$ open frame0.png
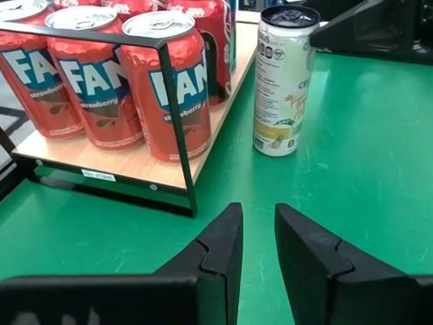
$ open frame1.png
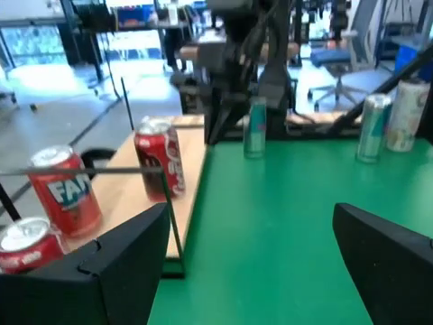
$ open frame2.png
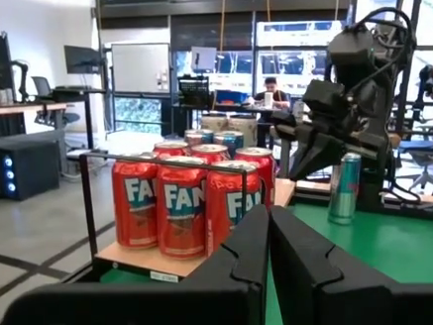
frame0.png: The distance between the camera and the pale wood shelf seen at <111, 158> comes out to 30.0 cm.
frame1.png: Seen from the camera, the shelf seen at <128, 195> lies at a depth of 49.9 cm.
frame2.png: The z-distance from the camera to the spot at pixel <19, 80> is 358.0 cm.
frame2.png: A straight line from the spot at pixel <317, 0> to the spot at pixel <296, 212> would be 446.4 cm long.
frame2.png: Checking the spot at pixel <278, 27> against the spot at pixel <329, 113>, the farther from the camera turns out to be the spot at pixel <278, 27>.
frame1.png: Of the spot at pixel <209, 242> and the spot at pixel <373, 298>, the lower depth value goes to the spot at pixel <373, 298>.
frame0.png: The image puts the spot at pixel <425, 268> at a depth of 25.2 cm.
